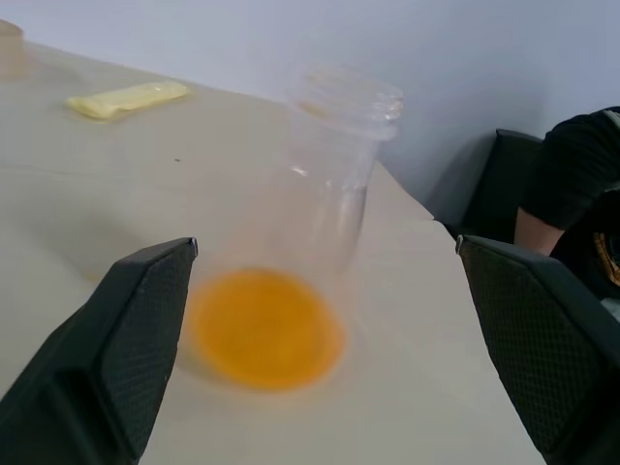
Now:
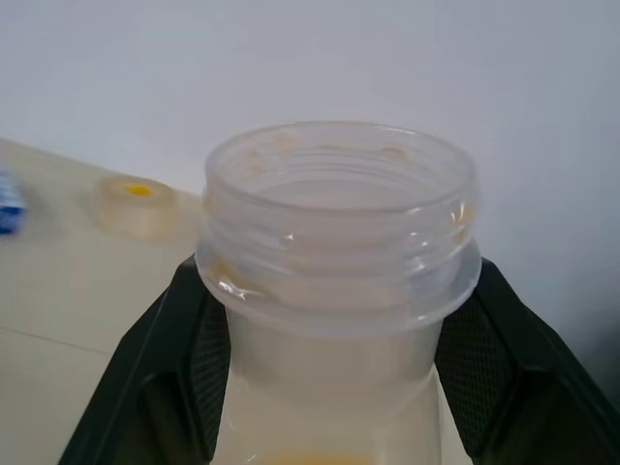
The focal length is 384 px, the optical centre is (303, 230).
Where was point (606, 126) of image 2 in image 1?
out of view
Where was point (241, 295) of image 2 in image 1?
moved
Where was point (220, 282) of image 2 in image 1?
moved
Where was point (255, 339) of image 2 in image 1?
moved
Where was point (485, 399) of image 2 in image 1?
on the gripper
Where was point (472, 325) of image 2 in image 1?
on the gripper
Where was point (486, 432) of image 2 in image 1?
on the gripper
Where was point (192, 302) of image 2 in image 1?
on the gripper
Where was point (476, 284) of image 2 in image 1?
on the gripper
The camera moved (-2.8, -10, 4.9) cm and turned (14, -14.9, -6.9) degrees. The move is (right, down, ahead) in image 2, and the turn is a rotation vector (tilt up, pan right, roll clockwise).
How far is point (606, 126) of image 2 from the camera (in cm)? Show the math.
Same point in image 1: out of view, so can't triangulate
Estimated depth ~ 73.2 cm
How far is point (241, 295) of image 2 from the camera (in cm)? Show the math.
Same point in image 1: it moved, so can't triangulate
Estimated depth ~ 6.8 cm
